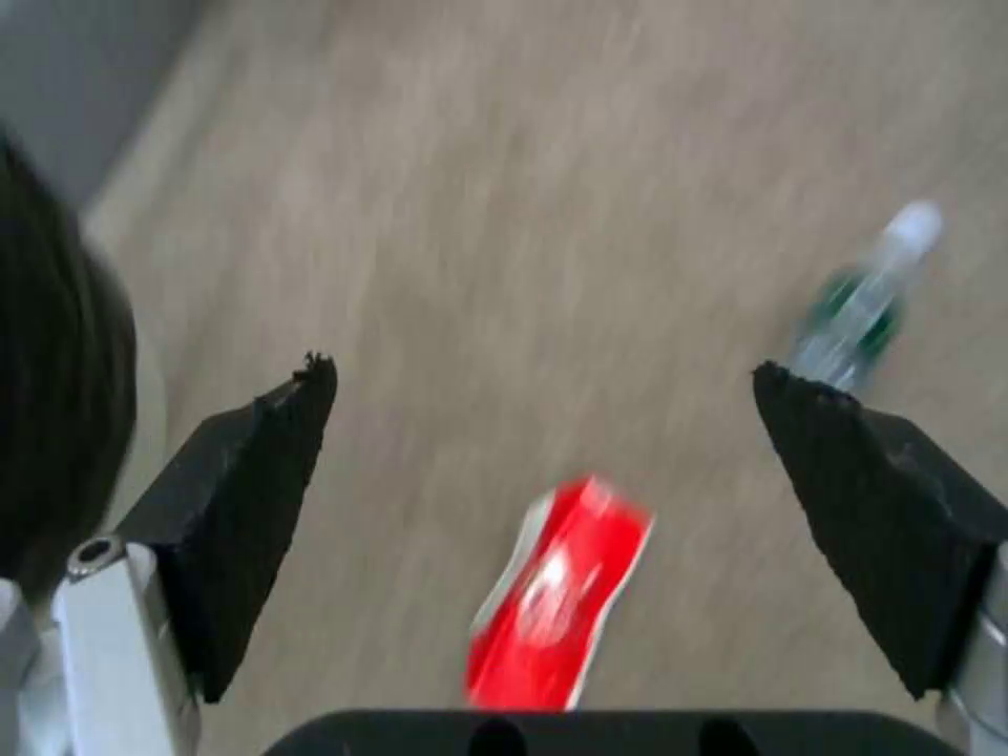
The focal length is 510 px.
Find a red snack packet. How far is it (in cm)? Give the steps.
Pixel: (537, 626)
Edge pixels: (501, 577), (604, 622)
Apparent span = √((604 − 501)² + (622 − 577)²) = 112 px
True span ≈ 8.3 cm
Depth = focal length × true span / apparent span = 510 × 8.3 / 112 = 37.8 cm
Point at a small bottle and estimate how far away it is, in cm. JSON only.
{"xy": [852, 323], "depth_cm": 40.1}
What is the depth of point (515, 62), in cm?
67.3
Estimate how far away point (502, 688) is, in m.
0.36
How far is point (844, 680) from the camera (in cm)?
36.3
